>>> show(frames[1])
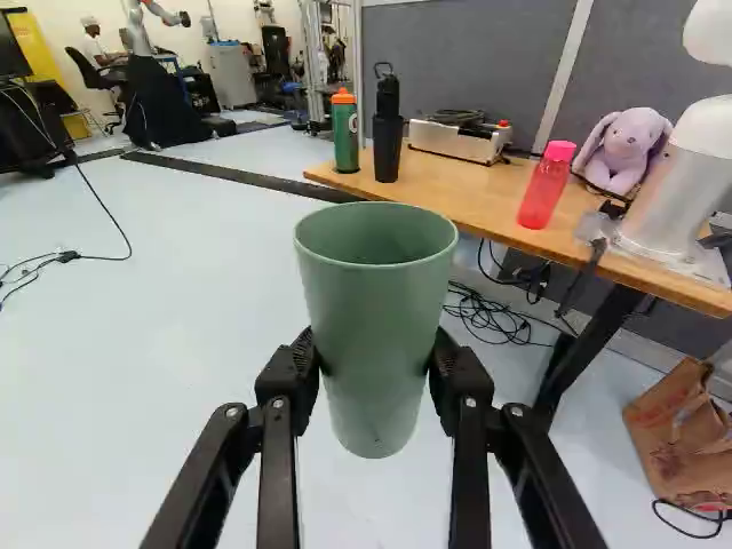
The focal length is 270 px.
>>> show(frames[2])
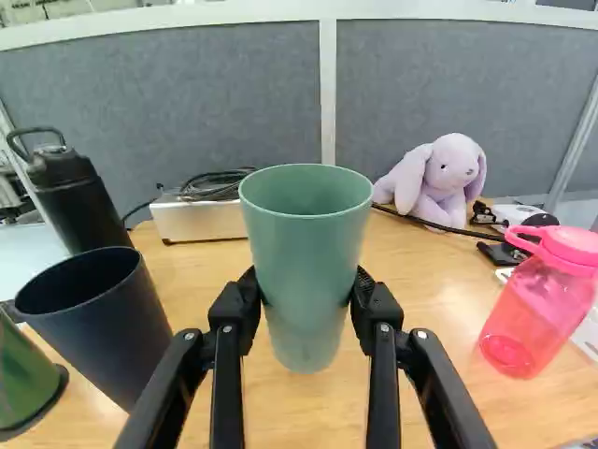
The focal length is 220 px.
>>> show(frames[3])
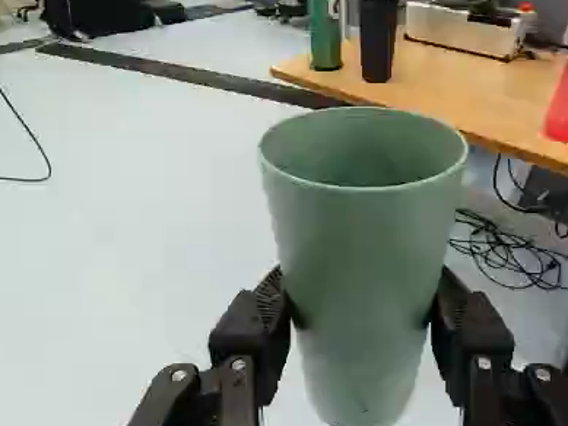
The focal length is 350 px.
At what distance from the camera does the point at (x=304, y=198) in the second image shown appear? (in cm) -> About 17.3cm.
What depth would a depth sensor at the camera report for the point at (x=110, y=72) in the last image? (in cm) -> I'd estimate 314.7cm.
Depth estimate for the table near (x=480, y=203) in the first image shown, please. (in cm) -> I'd say 70.3cm.
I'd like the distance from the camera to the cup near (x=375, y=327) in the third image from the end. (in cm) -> Maybe 12.2cm.
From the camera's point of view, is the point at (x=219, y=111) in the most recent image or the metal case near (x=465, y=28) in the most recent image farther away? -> The point at (x=219, y=111) in the most recent image, by depth.
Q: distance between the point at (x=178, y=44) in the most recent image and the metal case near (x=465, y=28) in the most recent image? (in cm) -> I'd say 340.9cm.
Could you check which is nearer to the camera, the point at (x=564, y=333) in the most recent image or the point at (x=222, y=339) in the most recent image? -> The point at (x=222, y=339) in the most recent image is nearer.
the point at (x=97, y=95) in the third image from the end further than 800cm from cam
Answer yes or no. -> no
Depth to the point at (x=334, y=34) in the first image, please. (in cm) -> The camera is 591.5cm from the point at (x=334, y=34) in the first image.
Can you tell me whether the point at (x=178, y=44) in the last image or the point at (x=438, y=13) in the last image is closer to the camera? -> Pretty sure it's the point at (x=438, y=13) in the last image.
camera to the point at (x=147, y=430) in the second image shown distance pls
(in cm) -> The depth is 7.8cm.
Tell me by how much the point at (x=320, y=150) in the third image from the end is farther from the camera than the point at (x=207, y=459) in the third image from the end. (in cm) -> The point at (x=320, y=150) in the third image from the end is farther by 334.6cm.
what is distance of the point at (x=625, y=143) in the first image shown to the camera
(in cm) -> I'd estimate 64.7cm.
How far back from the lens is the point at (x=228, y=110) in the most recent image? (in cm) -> I'd say 237.8cm.
